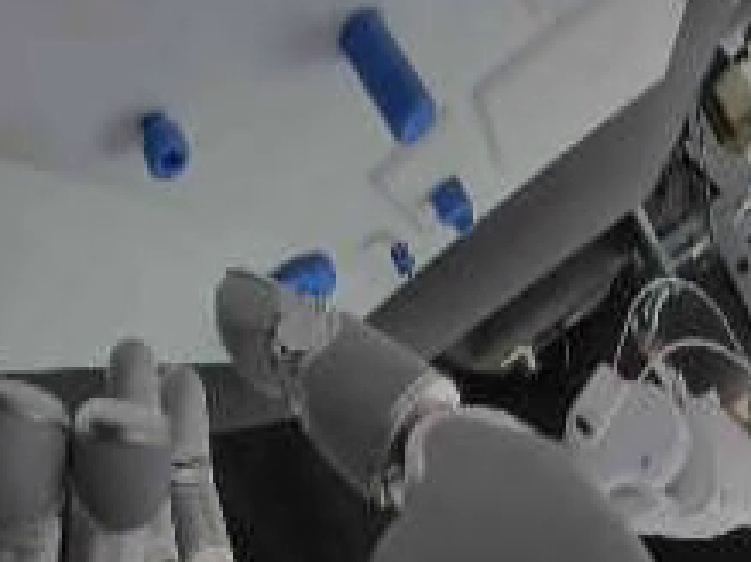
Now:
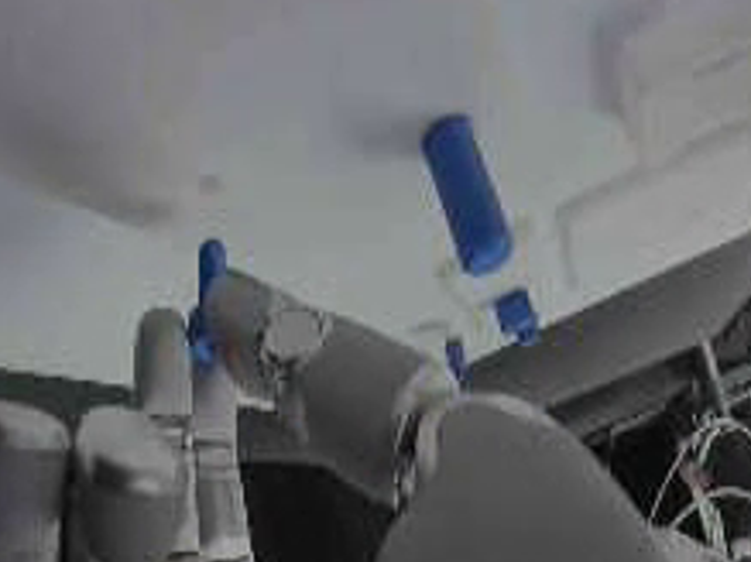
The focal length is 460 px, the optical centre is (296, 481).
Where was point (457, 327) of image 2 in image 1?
[401, 232]
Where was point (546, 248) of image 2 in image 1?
[469, 131]
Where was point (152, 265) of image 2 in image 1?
[118, 227]
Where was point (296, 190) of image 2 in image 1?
[236, 115]
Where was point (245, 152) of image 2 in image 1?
[187, 86]
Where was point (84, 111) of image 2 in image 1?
[41, 72]
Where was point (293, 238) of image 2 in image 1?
[238, 166]
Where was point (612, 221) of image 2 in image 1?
[525, 90]
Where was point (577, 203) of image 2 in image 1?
[490, 80]
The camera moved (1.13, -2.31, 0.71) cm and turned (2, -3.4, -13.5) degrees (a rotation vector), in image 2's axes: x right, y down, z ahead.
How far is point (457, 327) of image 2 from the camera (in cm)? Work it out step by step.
Match in image 1: (401, 232)
Lens distortion: too large to triangulate
Estimated depth ≈ 29.2 cm
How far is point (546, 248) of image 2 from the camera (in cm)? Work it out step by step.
Match in image 1: (469, 131)
Lens distortion: too large to triangulate
Estimated depth ≈ 21.4 cm
